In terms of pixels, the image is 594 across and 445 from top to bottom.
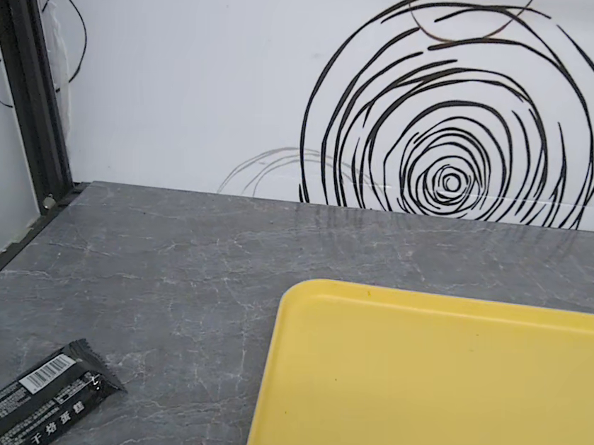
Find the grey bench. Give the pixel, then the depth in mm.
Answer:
(146, 281), 363 mm

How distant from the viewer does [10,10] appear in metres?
0.443

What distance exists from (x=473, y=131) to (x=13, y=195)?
47.2cm

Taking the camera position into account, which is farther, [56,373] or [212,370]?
[212,370]

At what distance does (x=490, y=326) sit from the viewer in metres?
0.340

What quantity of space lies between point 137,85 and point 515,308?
16.31 inches

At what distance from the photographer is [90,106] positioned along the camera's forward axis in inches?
20.45

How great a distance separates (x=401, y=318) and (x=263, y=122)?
10.30 inches

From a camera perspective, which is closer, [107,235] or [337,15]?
[107,235]

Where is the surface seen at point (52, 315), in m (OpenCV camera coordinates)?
(-0.171, 0.061, 0.326)

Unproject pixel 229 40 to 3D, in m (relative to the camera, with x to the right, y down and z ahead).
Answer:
(-0.069, -0.170, 0.484)

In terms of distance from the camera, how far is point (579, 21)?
449mm

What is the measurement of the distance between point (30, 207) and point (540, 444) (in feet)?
1.623

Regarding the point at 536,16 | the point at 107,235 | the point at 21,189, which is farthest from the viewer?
the point at 21,189

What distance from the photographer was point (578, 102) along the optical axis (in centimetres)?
47.8

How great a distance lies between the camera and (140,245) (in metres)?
0.405

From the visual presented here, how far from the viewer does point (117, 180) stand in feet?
1.789

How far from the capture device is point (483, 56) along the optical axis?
46.9cm
